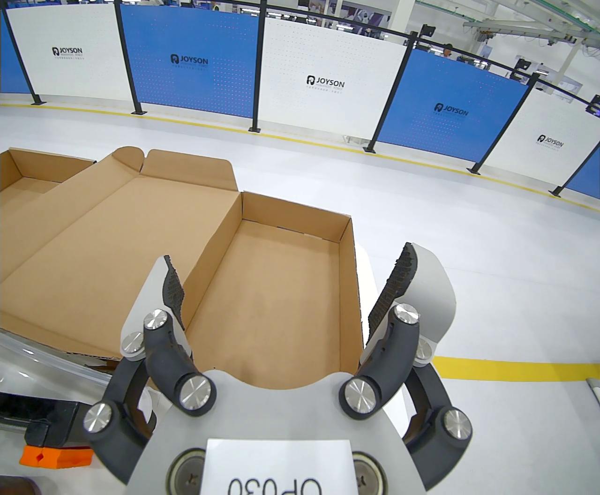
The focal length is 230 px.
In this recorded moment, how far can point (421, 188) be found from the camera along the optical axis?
6.260 ft

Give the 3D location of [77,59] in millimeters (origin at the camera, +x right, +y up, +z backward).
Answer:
(-2059, 1791, -2004)

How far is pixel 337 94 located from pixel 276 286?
2.127 meters

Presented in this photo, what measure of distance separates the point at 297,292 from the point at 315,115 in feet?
7.029

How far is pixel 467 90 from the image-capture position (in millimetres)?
1778

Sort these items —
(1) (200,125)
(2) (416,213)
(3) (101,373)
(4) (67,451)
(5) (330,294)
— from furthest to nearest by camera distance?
(1) (200,125), (2) (416,213), (5) (330,294), (3) (101,373), (4) (67,451)

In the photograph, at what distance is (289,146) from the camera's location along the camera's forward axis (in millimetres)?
2089

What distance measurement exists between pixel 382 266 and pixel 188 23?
7.867ft

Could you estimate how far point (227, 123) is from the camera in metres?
2.258

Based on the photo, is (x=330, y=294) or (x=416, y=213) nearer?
(x=330, y=294)

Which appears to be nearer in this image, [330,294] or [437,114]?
[330,294]

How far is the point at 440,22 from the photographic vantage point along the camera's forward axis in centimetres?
254.2

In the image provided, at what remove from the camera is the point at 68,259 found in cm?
27.2

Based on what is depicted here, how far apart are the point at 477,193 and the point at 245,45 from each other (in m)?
2.441

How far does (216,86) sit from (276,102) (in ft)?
1.876

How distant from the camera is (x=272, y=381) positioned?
0.258 metres

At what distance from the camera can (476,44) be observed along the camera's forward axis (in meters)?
2.602

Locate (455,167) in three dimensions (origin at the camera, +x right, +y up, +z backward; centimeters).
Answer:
(182.5, 82.3, -236.2)

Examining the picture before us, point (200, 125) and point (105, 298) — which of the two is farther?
point (200, 125)

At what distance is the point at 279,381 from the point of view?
25.9 cm

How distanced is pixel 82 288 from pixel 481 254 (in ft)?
6.266

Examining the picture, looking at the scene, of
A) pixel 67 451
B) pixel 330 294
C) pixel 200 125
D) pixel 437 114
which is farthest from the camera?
pixel 200 125

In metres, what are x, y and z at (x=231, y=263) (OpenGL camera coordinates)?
(-0.095, -0.035, -0.370)
